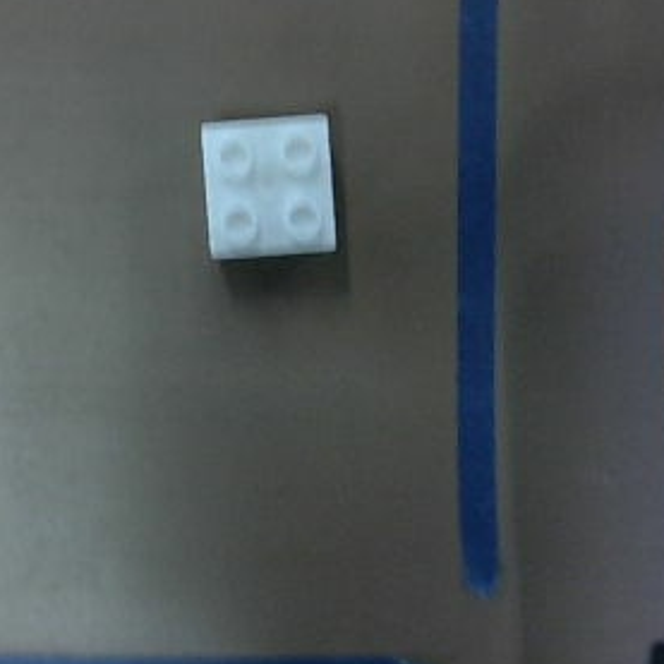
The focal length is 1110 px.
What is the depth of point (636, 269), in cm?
29.2
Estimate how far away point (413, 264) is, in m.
0.30
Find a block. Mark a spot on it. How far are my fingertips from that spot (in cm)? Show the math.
Where the fingertips would meet: at (313, 657), depth ≈ 16.0 cm
Block: at (264, 164), depth ≈ 27.8 cm
Ahead = object depth - fingertip depth = 27.8 - 16.0 = 11.8 cm
Right of the fingertips ≈ -0.3 cm
Down from the fingertips ≈ -8.1 cm
Total distance = √(ahead² + right² + down²) = √(11.8² + (-0.3)² + (-8.1)²) = 14.3 cm
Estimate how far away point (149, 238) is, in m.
0.30
